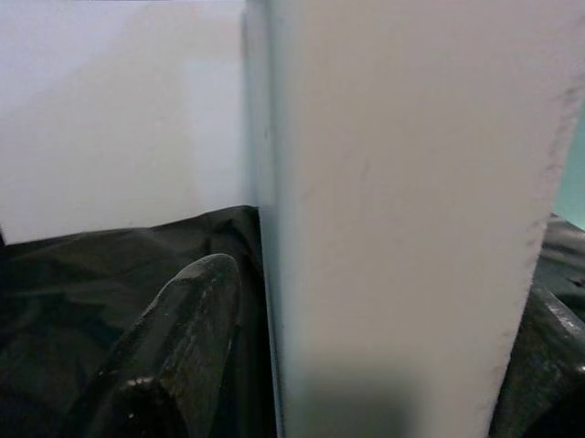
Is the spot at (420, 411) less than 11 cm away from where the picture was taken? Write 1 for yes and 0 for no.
1

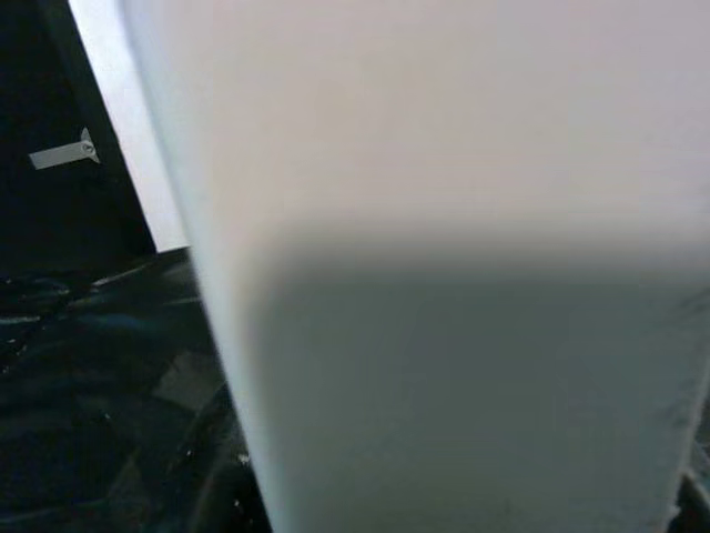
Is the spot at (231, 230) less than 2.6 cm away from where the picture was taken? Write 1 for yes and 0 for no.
0

